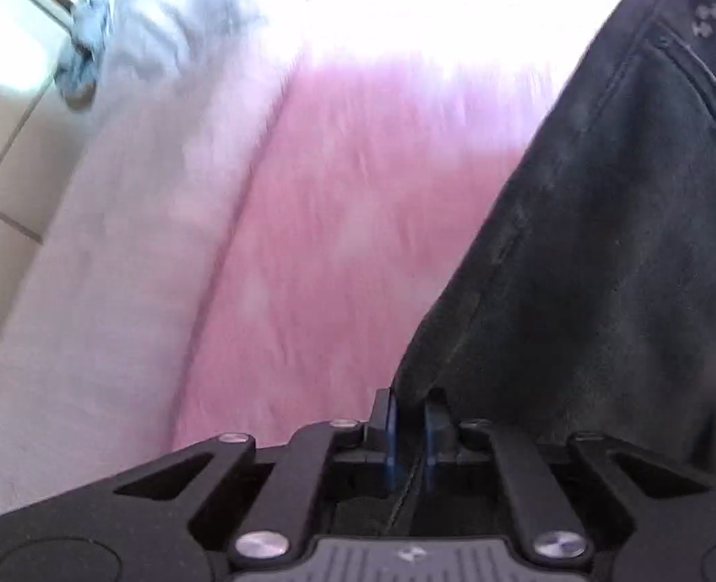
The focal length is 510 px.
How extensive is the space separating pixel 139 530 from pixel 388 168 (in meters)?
0.462

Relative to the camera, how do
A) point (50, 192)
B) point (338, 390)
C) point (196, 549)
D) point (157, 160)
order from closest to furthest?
point (196, 549) < point (338, 390) < point (157, 160) < point (50, 192)

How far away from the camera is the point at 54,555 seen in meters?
0.055

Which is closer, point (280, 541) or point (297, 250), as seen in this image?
point (280, 541)

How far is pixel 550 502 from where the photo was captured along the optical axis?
7.0cm

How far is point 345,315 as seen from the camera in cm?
43.6

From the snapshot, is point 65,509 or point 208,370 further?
point 208,370

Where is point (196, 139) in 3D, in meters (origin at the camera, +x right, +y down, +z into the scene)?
(-0.219, -0.200, 0.635)

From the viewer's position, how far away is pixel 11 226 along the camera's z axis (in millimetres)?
1641

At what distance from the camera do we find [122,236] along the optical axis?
1.911ft

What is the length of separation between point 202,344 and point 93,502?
498 mm

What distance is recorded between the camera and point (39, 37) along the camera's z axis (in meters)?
1.666

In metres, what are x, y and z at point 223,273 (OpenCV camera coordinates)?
(-0.158, -0.020, 0.578)

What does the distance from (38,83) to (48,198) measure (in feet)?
1.655

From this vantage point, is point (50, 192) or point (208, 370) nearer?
point (208, 370)

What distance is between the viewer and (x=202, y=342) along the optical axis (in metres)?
0.550

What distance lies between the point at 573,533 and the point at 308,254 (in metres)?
0.453

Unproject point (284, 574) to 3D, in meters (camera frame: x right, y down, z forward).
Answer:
(-0.010, 0.036, 0.058)

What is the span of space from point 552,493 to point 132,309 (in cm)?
55.5

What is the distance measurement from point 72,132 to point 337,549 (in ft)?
7.355

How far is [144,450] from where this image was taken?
0.500 m

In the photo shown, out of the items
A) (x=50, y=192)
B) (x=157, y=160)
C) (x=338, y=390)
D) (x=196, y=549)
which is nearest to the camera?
(x=196, y=549)

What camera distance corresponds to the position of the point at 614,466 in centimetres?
7.8
